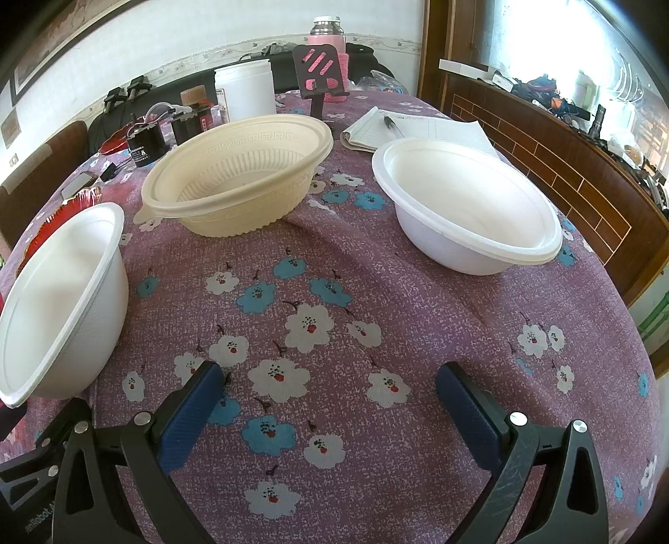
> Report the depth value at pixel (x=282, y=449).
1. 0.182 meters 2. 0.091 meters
2.
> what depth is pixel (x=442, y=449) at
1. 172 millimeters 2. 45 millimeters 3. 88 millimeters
3.
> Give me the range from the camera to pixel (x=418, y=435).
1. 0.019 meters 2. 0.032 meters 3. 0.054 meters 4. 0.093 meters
4.
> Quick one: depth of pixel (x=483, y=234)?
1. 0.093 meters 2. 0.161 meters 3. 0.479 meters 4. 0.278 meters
2.
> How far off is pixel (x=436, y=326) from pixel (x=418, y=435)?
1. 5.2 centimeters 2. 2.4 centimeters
1.
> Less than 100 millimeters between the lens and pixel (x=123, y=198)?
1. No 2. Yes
1.
